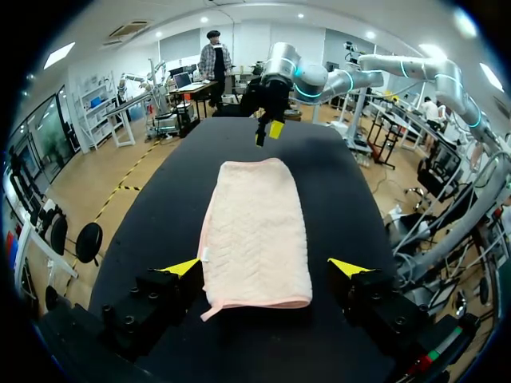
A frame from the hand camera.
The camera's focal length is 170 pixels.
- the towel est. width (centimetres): 20.3
